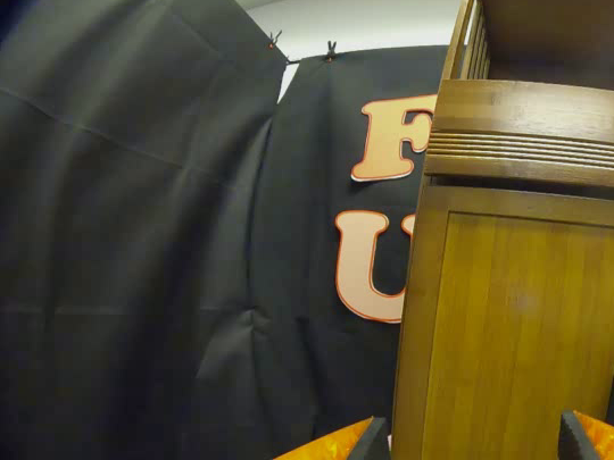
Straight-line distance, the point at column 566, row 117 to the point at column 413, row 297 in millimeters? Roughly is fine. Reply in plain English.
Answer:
Close to 301 mm.
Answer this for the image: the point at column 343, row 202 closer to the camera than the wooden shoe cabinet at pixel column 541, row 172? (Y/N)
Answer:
N
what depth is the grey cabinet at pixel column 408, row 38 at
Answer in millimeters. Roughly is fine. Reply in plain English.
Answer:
The camera can't see the grey cabinet from here.
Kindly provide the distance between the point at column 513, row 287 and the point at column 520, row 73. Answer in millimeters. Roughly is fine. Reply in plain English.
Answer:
I get 738 mm.
